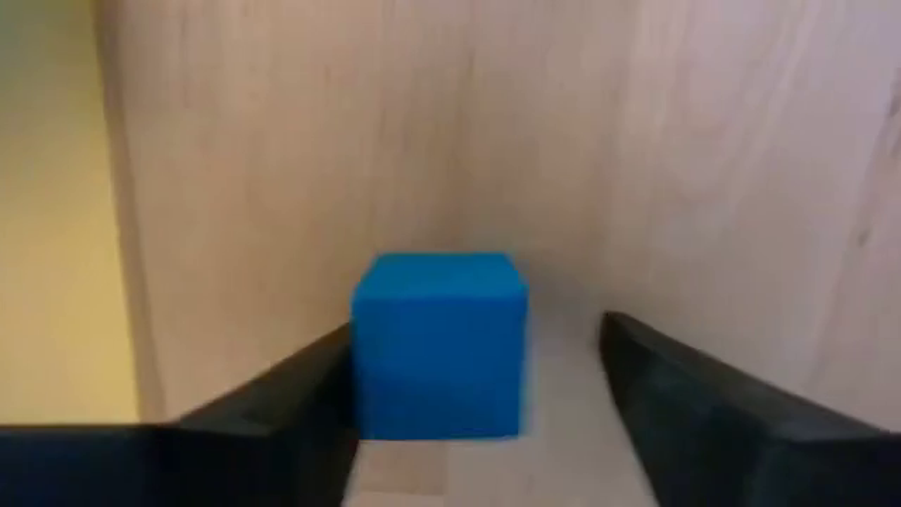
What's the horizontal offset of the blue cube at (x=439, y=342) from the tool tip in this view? Left 1.2 cm.
